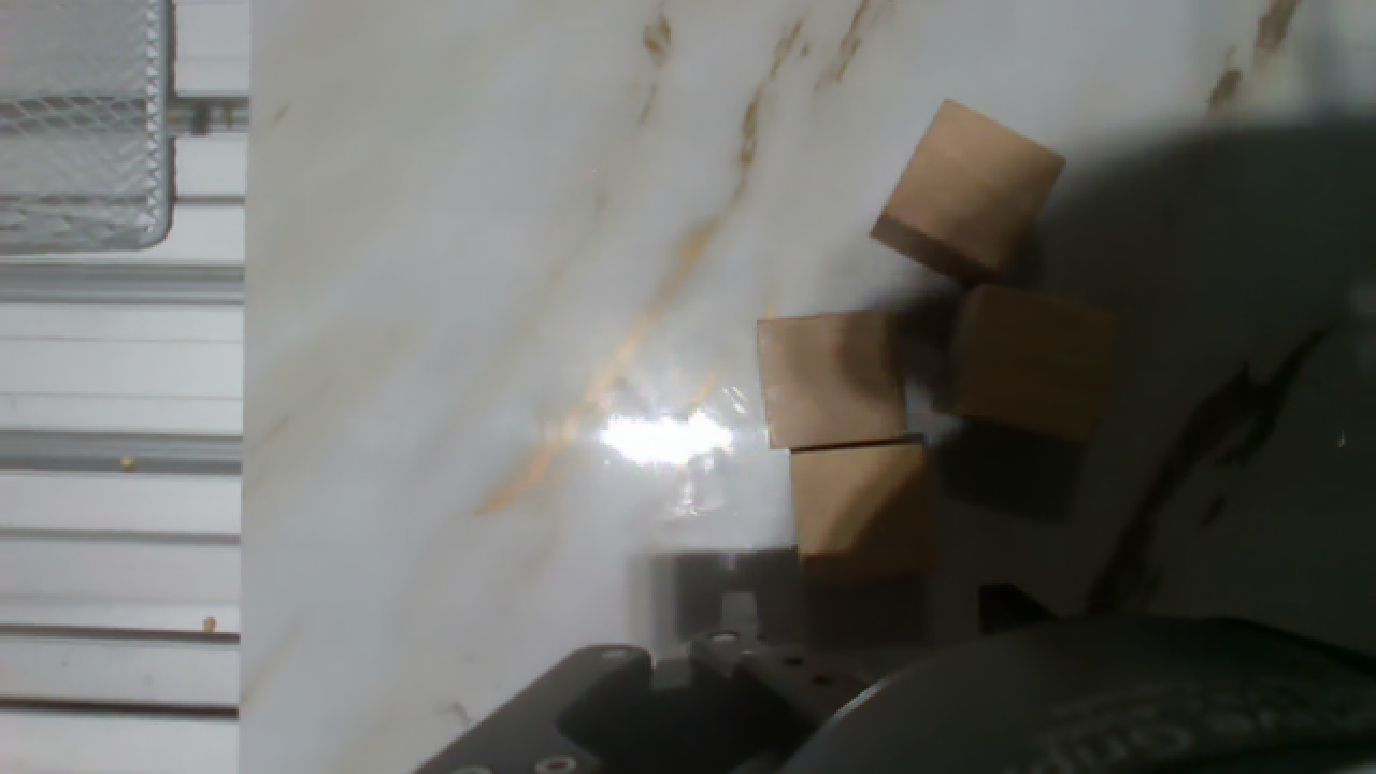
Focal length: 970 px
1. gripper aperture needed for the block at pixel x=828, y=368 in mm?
30 millimeters
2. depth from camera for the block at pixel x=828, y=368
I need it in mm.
219 millimeters
